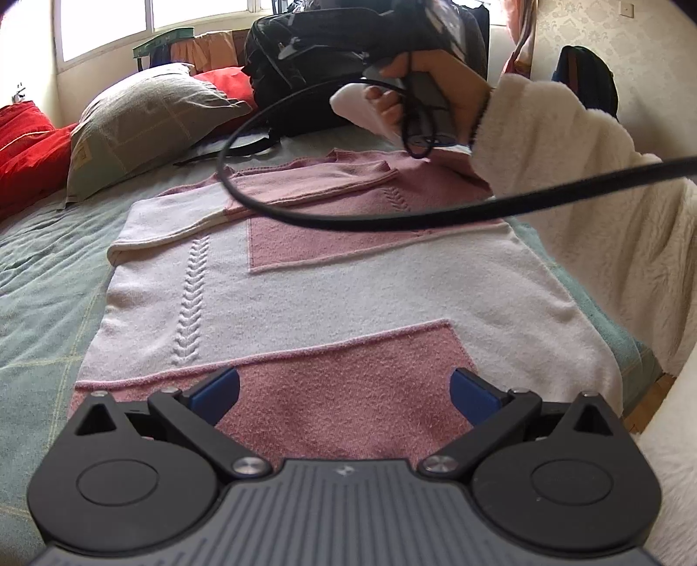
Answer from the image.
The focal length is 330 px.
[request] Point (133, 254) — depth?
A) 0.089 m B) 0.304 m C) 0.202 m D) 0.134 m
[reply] B
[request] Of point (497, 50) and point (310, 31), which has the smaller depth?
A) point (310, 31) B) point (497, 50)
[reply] A
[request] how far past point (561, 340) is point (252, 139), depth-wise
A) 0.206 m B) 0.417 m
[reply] B
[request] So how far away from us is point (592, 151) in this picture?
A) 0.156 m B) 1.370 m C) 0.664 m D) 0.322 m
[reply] A
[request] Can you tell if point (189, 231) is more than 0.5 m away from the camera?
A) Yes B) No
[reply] B
